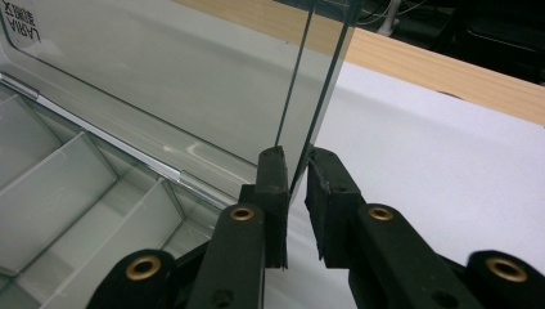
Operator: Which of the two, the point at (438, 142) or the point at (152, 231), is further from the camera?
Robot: The point at (438, 142).
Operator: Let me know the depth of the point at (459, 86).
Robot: Approx. 25.8 cm.
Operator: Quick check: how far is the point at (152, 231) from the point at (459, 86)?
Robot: Approx. 28.1 cm.
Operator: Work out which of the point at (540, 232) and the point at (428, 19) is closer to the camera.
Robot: The point at (540, 232).
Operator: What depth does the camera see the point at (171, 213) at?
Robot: Approx. 13.1 cm.
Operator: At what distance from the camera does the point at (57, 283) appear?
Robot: Approx. 12.7 cm.
